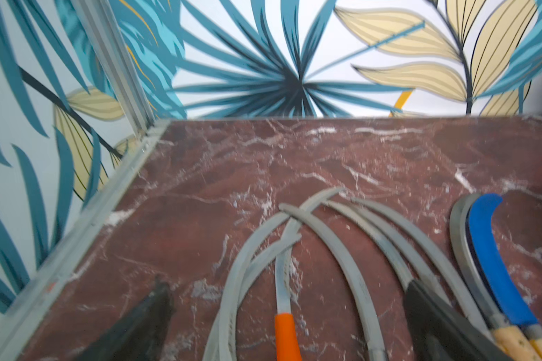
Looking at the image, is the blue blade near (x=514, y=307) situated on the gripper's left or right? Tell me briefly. Should be right.
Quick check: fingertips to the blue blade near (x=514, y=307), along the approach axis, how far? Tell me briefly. 6.5cm along the approach axis.
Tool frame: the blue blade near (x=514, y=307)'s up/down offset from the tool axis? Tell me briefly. Approximately 11.4cm down.
